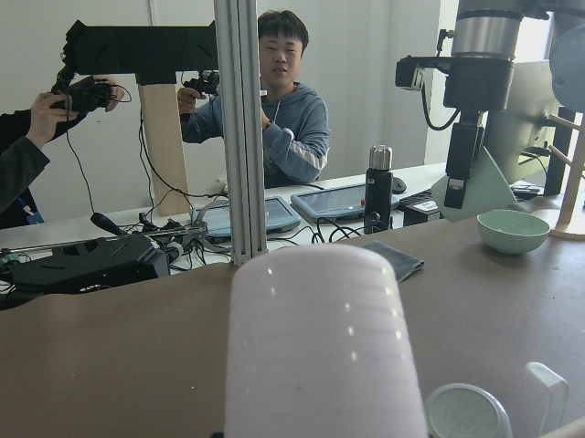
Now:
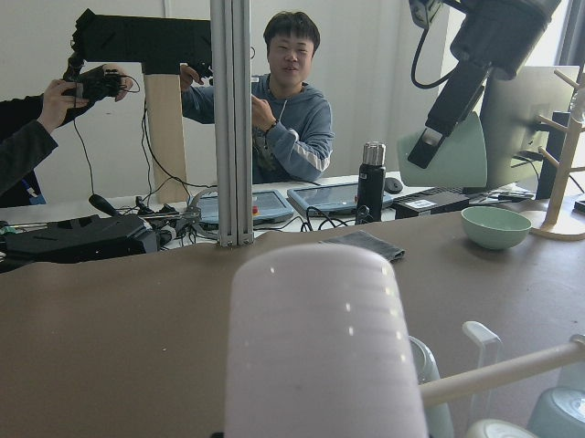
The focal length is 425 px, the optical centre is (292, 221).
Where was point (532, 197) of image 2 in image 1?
[539, 192]
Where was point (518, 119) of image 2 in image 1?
[525, 116]
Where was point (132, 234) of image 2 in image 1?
[142, 257]
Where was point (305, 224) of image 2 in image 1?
[316, 235]
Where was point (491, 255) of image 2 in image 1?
[510, 261]
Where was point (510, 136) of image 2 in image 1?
[517, 133]
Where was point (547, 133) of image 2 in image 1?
[553, 128]
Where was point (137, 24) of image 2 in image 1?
[130, 34]
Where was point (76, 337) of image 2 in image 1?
[98, 378]
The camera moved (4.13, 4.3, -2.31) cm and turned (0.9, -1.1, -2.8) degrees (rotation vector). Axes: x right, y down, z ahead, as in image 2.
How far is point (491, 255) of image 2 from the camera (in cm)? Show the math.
In image 1: (510, 261)
Lens distortion: small
Without the rotation = (510, 261) rotated by (-0.9, 1.1, 2.8) degrees = (518, 279)
Disparity in x = 518 - 491 = 27 px
Pixels from centre = 518 - 292 = 226 px
Depth = (focal length * move right - pixels from centre * move ahead) / disparity = (425 * 4.13 - 226 * (-2.31)) / 27 = (1755.25 - (-522.06)) / 27 = 2277.31 / 27 = 84.3 cm
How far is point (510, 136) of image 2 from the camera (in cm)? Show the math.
In image 1: (517, 133)
Lens distortion: small
Without the rotation = (517, 133) rotated by (-0.9, 1.1, 2.8) degrees = (531, 150)
Disparity in x = 531 - 510 = 21 px
Pixels from centre = 531 - 292 = 239 px
Depth = (focal length * move right - pixels from centre * move ahead) / disparity = (425 * 4.13 - 239 * (-2.31)) / 21 = (1755.25 - (-552.09)) / 21 = 2307.34 / 21 = 109.9 cm
